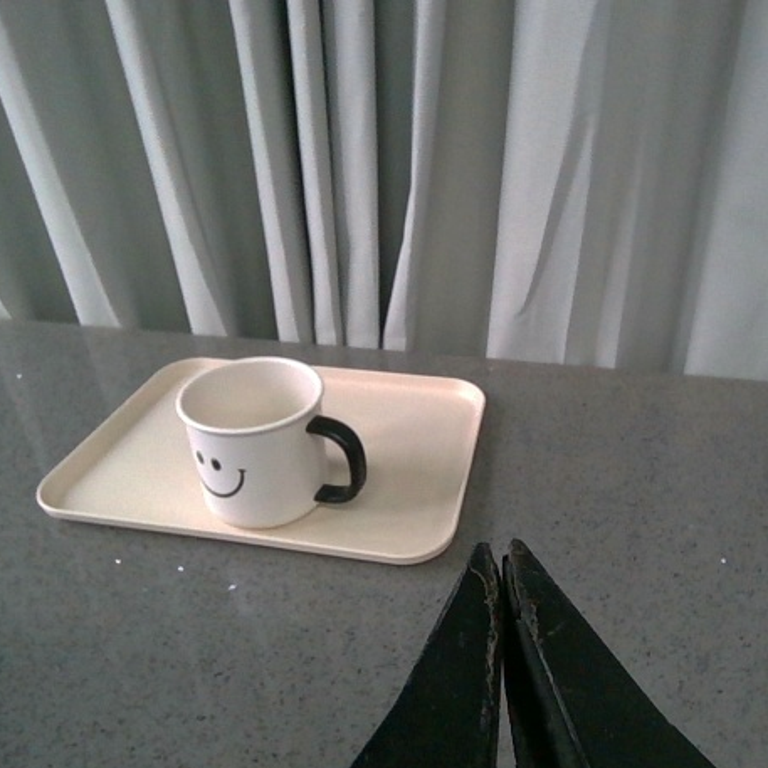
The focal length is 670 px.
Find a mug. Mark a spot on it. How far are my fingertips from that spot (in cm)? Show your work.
Where the fingertips would meet: at (498, 561), depth ~ 10.0 cm
Mug: at (249, 410), depth ~ 49.1 cm
Forward = object depth - fingertip depth = 49.1 - 10.0 = 39.1 cm
Right of the fingertips ~ -15.2 cm
Down from the fingertips ~ -2.3 cm
Straight-line distance = sqrt(forward**2 + right**2 + down**2) = sqrt(39.1**2 + (-15.2)**2 + (-2.3)**2) = 42.0 cm
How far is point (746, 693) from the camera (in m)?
0.347
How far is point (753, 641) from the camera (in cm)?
37.5
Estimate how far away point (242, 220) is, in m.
0.661
